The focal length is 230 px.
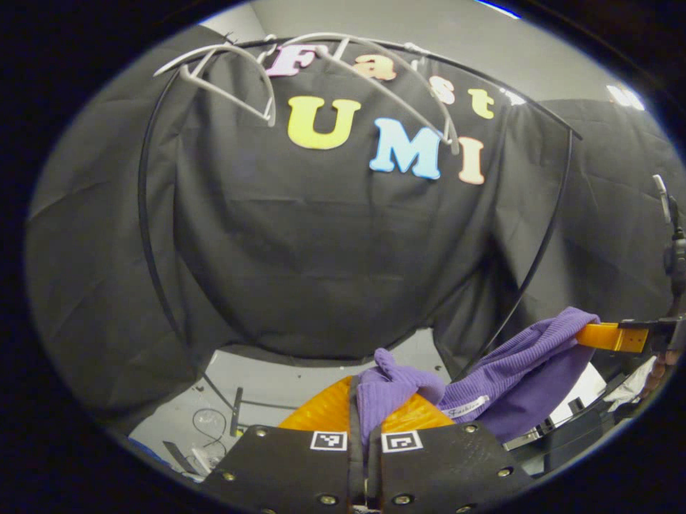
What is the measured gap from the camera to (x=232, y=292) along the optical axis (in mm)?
1040

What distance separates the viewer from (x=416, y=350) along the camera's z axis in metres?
1.215

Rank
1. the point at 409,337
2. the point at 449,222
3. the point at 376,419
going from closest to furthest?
the point at 376,419 → the point at 449,222 → the point at 409,337

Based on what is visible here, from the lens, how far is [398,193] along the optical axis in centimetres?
93.3

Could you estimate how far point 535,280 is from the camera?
0.870 meters

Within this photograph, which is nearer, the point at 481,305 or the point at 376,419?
the point at 376,419

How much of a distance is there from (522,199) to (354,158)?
85.5cm

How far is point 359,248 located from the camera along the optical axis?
1003 mm

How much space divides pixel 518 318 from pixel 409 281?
66.3 cm

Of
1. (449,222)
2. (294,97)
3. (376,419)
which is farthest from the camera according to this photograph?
(449,222)

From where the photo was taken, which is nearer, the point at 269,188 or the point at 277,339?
the point at 269,188

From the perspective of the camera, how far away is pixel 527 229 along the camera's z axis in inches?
33.13

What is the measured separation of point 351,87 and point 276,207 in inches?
28.39

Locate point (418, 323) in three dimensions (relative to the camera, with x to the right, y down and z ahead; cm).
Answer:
(45.2, 45.6, 127.4)

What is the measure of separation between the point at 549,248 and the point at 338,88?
137.6cm

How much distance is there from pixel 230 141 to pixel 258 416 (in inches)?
53.81

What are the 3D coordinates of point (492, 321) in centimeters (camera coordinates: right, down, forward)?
(80.0, 39.7, 99.1)

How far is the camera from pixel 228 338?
118.0 centimetres

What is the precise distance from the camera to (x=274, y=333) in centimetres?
113.3

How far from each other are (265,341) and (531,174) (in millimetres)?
1768

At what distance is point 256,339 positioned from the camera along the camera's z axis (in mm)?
1155

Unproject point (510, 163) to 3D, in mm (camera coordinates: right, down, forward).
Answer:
(859, -561, 853)

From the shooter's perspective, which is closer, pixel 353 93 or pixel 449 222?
pixel 353 93
